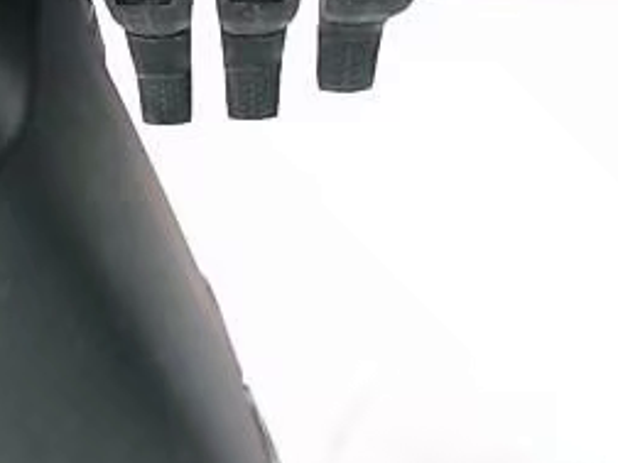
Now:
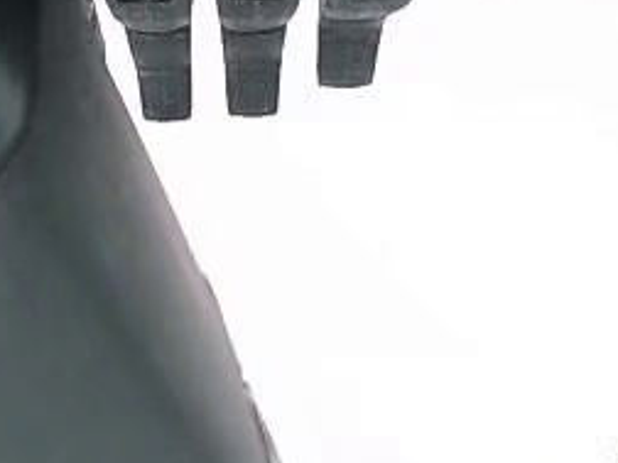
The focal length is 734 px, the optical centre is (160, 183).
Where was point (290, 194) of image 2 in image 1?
[401, 174]
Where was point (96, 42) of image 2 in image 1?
on the gripper
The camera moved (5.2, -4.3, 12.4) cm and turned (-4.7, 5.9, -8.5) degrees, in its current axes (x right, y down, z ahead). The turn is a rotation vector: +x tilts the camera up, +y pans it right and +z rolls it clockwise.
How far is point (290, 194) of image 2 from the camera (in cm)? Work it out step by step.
Same point in image 1: (401, 174)
Lens distortion: small
Corrected for the turn = (401, 174) rotated by (4.7, -5.9, 8.5) degrees = (324, 144)
Shift in y = 144 − 194 = -50 px
Pixels from centre = 144 − 183 = -39 px
Depth = (focal length × move down − pixels from centre × move ahead) ÷ shift = (734 × (-4.3) − (-39) × 12.4) ÷ (-50) = (-3156.2 − (-483.6)) ÷ (-50) = -2672.6 ÷ (-50) = 53.5 cm
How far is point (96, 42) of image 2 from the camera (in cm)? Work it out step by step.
Same point in image 1: it moves with the camera, so can't triangulate
Depth by eye ≈ 6.7 cm
